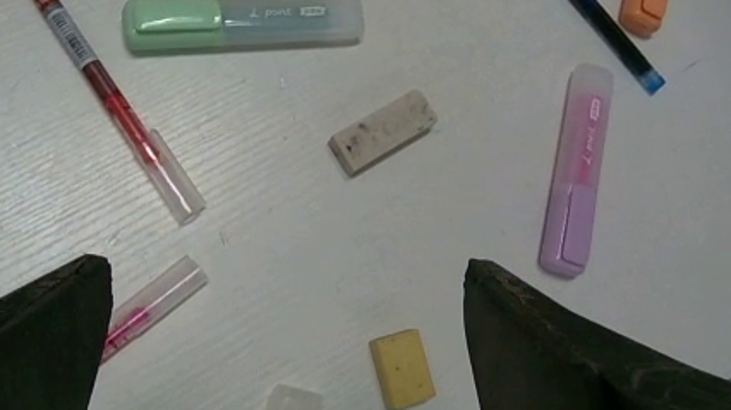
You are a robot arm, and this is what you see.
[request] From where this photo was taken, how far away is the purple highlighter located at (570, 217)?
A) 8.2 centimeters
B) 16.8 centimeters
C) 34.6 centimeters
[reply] C
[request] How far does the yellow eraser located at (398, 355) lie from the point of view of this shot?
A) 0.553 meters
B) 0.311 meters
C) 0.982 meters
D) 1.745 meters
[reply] B
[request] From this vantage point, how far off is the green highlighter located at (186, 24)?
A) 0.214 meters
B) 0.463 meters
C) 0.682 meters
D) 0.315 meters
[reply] D
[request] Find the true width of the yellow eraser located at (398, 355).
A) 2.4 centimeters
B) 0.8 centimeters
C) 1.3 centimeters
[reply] A
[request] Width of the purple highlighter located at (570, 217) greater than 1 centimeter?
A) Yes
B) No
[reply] A
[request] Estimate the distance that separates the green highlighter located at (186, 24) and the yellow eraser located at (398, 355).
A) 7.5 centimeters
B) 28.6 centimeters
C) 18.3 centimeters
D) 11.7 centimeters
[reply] C
